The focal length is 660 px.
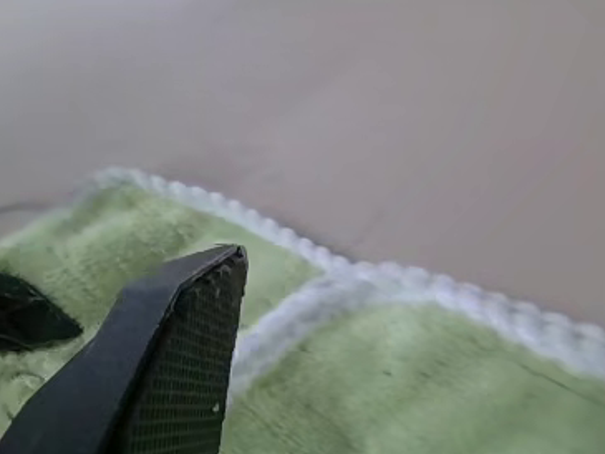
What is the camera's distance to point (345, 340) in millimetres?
196

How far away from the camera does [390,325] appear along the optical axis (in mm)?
193

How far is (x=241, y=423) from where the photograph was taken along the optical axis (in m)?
0.186

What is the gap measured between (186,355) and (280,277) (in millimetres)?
156

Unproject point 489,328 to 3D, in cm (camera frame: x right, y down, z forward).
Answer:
(5.3, 2.9, 17.9)

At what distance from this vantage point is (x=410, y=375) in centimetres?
17.5

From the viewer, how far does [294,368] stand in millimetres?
195

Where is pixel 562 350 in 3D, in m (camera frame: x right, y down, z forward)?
(0.068, 0.032, 0.164)

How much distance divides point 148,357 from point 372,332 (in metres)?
0.132

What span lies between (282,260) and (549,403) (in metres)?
0.113

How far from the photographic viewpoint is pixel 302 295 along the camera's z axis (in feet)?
0.715

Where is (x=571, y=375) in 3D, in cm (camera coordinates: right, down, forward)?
(6.8, 3.8, 15.8)

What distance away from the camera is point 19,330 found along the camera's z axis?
0.809 feet

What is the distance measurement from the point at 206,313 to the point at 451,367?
4.13 inches

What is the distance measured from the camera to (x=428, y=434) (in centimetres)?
16.0

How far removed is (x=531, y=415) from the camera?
0.155 m

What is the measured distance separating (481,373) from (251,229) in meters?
0.121

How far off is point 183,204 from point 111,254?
0.115 feet
